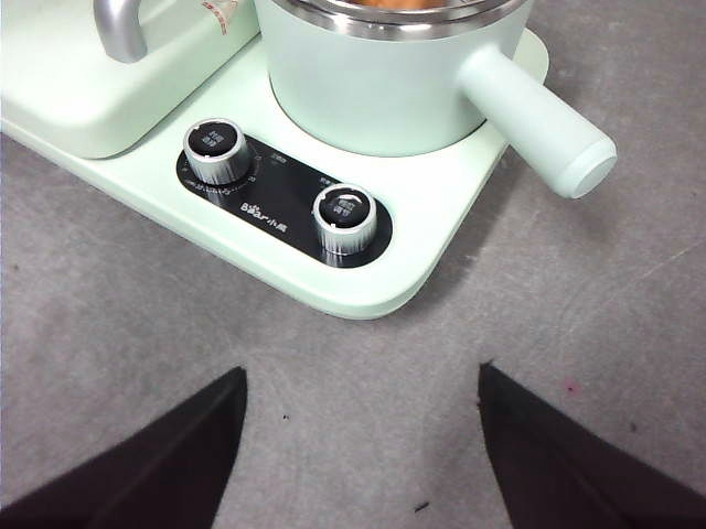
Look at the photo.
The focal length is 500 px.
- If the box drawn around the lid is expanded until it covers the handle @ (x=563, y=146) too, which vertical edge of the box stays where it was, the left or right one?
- Left
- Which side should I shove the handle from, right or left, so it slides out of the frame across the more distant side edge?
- Right
